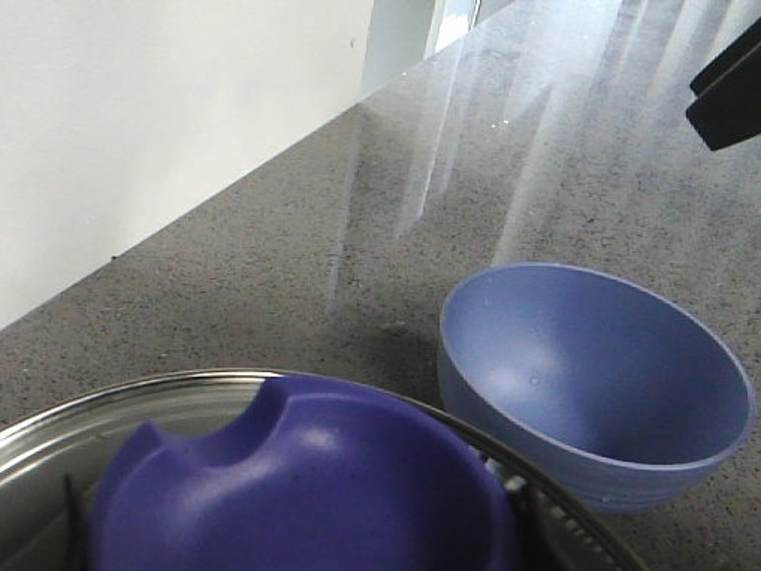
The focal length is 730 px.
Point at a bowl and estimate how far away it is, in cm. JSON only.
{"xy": [597, 381], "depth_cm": 41.6}
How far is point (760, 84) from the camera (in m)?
0.258
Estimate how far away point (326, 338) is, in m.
0.440
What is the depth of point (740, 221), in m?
0.621
